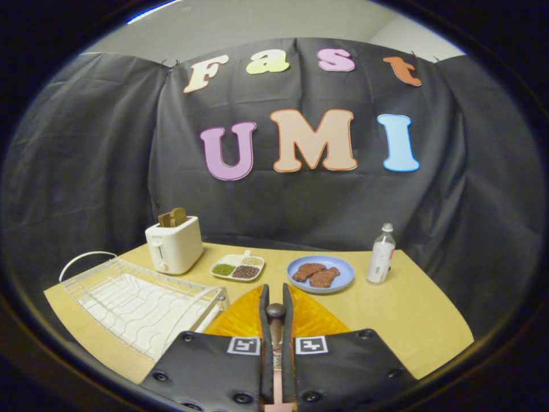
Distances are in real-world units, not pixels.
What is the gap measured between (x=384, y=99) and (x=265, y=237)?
965 millimetres

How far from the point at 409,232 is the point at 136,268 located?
104.4 cm

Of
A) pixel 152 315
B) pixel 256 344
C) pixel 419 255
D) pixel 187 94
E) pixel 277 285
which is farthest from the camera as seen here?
pixel 187 94

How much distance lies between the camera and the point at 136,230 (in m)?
0.880

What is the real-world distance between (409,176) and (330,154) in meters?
0.362

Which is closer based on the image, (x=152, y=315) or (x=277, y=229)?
(x=152, y=315)

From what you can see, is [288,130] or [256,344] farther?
[288,130]

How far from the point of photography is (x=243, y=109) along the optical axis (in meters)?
0.797

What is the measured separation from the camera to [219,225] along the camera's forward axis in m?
0.939

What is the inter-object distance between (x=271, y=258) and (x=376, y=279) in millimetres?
378

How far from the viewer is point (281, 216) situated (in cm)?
84.9

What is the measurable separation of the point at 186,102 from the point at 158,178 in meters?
0.559

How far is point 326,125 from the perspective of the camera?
2.353 ft

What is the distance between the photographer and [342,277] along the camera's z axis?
484 mm

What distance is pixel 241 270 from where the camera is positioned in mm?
549

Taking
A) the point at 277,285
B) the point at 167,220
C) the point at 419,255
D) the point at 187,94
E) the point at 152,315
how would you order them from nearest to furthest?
the point at 152,315 < the point at 277,285 < the point at 167,220 < the point at 419,255 < the point at 187,94

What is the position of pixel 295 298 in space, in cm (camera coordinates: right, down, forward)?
(1.4, 7.1, 11.1)

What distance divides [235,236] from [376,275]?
0.693m

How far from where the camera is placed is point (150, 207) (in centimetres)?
96.0

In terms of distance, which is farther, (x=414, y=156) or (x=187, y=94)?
(x=187, y=94)

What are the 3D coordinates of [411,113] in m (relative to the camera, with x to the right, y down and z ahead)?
(0.624, -0.503, 0.579)

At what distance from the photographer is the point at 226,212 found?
0.915 meters

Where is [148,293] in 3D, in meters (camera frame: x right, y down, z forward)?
(-0.351, 0.272, 0.377)
